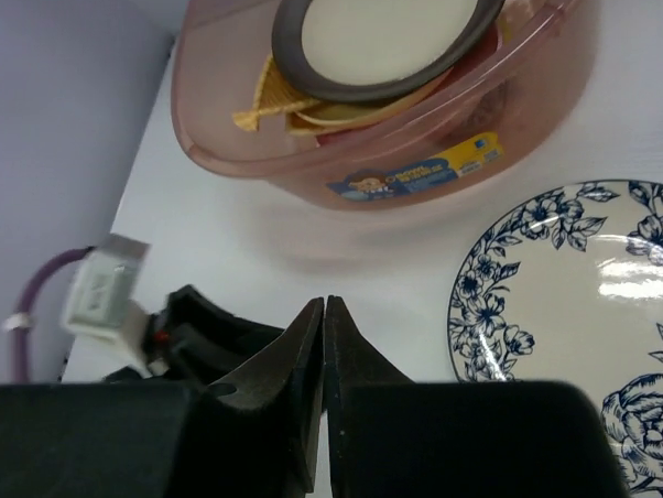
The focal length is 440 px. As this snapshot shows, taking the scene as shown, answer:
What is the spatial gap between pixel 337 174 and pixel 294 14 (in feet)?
0.655

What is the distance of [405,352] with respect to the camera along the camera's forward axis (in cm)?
38.6

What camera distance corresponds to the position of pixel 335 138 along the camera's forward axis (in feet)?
1.392

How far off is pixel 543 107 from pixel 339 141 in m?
0.212

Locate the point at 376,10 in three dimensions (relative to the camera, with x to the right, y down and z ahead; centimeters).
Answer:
(4.1, -22.1, 40.0)

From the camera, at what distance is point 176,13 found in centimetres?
82.2

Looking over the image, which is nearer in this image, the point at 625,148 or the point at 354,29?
the point at 625,148

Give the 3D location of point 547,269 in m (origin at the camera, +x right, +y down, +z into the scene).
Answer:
(0.172, 0.016, 0.339)

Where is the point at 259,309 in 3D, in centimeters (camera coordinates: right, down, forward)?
(-8.2, 6.8, 49.9)

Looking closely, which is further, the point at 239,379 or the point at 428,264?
the point at 428,264

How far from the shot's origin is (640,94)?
342 mm

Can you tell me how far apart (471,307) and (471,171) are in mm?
113

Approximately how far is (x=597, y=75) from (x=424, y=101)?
0.207 meters

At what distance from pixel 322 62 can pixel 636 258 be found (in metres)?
0.308

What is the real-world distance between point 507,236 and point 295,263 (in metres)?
0.230

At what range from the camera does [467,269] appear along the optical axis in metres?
0.361

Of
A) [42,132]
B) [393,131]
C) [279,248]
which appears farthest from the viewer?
[42,132]

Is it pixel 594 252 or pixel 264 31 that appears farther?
pixel 264 31

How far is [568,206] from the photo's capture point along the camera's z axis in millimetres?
339

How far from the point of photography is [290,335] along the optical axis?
10.8 cm

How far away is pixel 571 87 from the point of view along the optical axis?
0.375 m

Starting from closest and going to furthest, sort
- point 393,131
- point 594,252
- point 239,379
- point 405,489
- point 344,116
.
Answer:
point 405,489
point 239,379
point 393,131
point 594,252
point 344,116

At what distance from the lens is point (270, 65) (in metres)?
0.425
